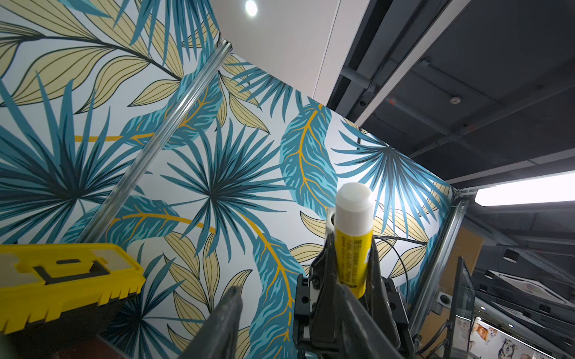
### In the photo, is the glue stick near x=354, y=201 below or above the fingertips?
In the photo, the glue stick near x=354, y=201 is above the fingertips.

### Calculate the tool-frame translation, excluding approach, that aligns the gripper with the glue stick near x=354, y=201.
That's 39 mm right and 25 mm up.

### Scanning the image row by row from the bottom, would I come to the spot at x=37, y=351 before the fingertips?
Yes.

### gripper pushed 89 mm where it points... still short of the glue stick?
No.

